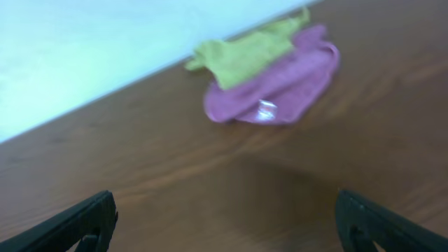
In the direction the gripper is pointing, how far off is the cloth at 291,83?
Something like 27.0 centimetres.
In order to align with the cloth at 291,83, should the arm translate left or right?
Right, I think.
